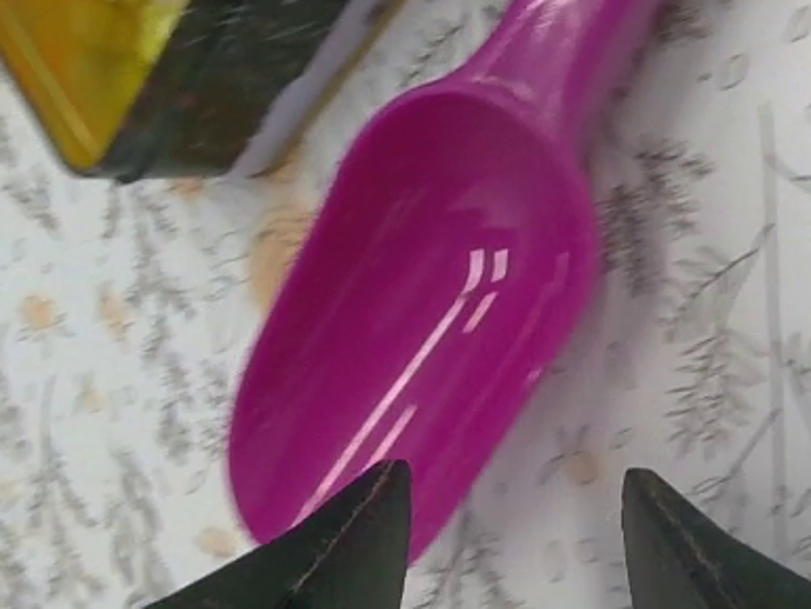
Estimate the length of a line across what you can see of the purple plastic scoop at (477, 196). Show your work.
Real span ~ 5.3 cm
Edges: (356, 138), (595, 253)
Span in pixels = sqrt((595 - 356)**2 + (253 - 138)**2) = 265 px
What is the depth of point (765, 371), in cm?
18.1
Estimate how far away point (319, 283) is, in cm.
18.2
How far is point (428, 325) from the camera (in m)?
0.192
